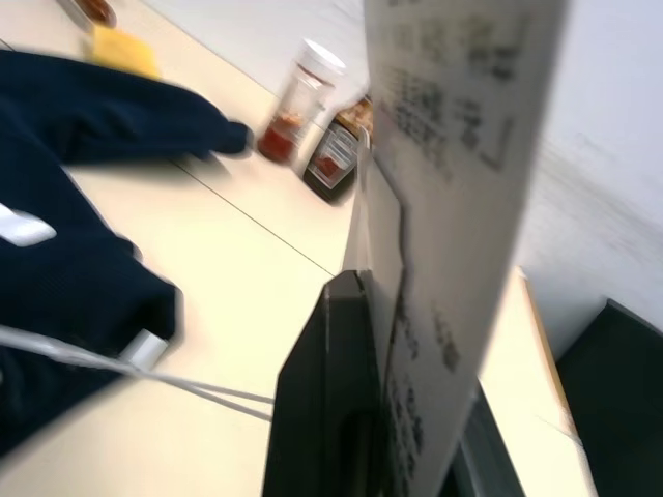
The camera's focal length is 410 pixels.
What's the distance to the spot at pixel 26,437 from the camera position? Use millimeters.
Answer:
163
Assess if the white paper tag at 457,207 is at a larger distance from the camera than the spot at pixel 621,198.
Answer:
no
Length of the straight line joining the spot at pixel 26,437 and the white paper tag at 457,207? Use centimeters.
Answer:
19.7
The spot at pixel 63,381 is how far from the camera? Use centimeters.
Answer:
17.6
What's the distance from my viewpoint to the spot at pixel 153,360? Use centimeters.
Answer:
21.1
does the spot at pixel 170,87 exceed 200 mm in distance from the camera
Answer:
yes
